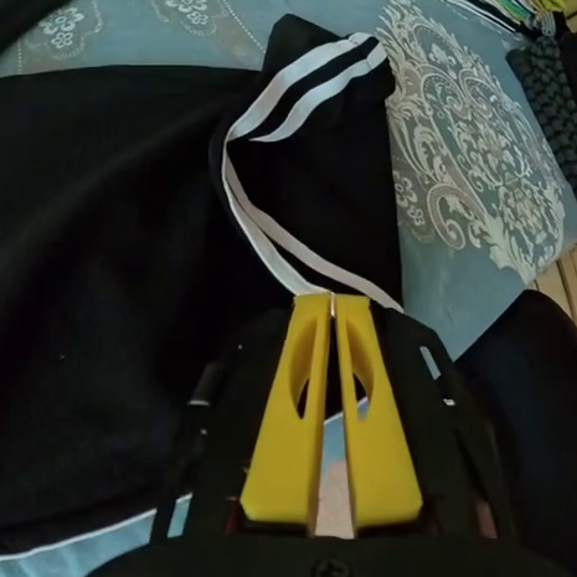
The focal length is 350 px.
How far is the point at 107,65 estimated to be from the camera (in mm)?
303

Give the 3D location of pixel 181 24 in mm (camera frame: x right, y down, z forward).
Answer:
(-137, -317, 347)

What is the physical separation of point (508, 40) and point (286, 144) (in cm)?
102.0

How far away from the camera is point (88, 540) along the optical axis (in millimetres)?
200

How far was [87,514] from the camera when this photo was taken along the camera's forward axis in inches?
7.92

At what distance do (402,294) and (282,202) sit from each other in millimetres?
169

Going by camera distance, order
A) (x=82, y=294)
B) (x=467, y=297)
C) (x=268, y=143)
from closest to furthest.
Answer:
(x=82, y=294) < (x=268, y=143) < (x=467, y=297)

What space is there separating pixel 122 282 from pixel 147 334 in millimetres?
42

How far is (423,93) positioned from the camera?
493mm

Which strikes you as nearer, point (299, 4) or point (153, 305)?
point (153, 305)

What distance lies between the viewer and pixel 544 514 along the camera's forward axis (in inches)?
14.04

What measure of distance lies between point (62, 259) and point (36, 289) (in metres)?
0.029

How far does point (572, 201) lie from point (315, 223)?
799mm

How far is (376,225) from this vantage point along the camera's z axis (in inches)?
13.78

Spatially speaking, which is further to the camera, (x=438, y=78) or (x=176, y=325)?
(x=438, y=78)

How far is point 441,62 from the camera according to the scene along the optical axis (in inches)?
21.56

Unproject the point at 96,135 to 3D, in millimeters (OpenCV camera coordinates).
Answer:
(-164, -128, 257)

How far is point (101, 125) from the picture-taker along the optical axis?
26.0cm

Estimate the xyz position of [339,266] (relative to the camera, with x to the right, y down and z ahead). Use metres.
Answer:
(0.047, -0.021, 0.321)

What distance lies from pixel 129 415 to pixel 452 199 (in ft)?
1.555

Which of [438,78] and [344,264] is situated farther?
[438,78]

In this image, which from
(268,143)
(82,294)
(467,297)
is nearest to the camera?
(82,294)

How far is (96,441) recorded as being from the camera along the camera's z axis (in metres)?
0.216
